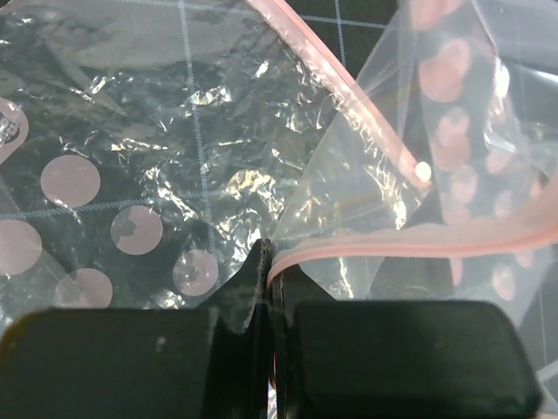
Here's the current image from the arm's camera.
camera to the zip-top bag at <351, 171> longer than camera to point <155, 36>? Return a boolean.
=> true
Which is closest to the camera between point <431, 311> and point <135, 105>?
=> point <431, 311>
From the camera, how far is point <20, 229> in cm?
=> around 16.6 centimetres
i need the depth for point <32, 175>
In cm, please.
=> around 16.9 centimetres
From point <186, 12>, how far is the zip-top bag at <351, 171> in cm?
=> around 14.4 centimetres
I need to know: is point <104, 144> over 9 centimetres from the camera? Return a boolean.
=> true
